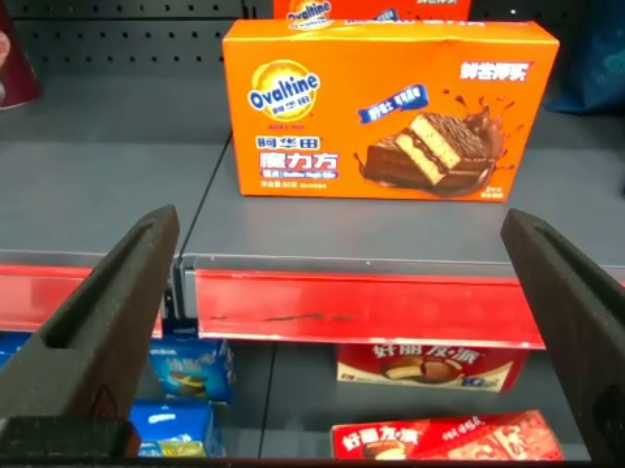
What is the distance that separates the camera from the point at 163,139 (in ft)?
1.168

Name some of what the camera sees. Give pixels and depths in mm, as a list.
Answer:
- orange cake box [387,111]: 244 mm
- red price rail [353,306]: 245 mm

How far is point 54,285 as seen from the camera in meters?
0.249

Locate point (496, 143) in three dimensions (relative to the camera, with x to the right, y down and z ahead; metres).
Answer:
(0.110, -0.054, 0.252)

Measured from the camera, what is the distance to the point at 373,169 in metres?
0.268

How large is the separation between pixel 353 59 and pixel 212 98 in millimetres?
234

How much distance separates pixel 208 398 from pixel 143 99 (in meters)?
0.409

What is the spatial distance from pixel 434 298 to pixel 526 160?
15.2cm

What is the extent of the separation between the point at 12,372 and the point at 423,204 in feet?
0.805

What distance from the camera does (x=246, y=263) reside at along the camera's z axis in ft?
0.799

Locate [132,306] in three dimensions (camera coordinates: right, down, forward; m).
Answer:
(-0.038, 0.015, 0.089)

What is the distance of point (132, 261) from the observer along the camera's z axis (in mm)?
96

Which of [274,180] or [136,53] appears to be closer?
[274,180]

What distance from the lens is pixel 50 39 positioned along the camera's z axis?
1.516ft

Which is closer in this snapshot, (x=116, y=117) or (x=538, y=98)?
(x=538, y=98)

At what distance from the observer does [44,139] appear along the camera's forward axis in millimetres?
358

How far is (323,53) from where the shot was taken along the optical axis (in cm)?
22.7

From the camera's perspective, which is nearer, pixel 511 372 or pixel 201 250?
pixel 201 250
